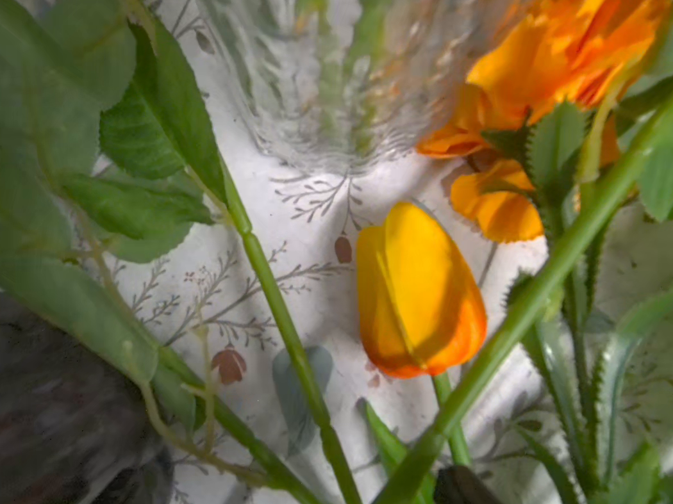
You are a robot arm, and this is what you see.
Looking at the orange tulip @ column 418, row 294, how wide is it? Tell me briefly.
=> A gripper closing on the orange tulip @ column 418, row 294 needs an opening of about 0.032m.
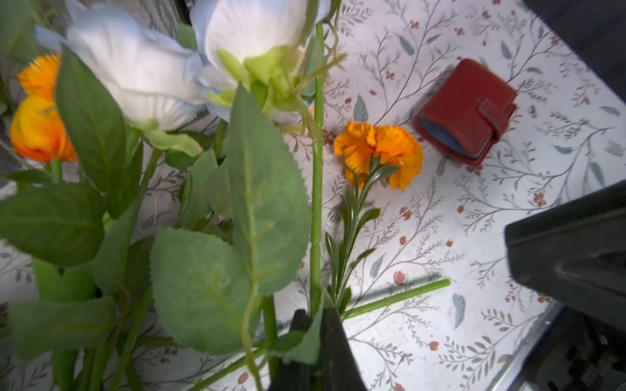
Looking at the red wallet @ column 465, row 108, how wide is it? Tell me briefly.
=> A gripper closing on the red wallet @ column 465, row 108 needs an opening of about 0.078m.
